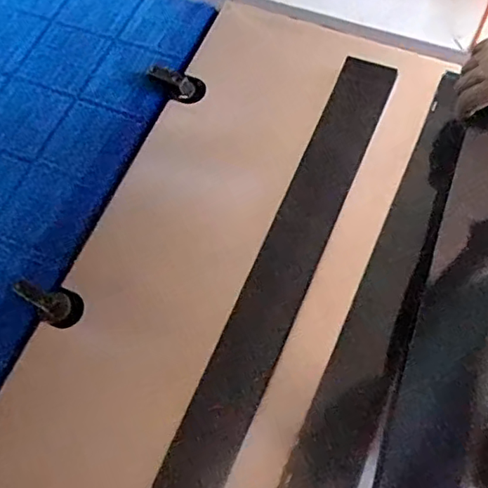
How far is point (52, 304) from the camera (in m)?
0.556
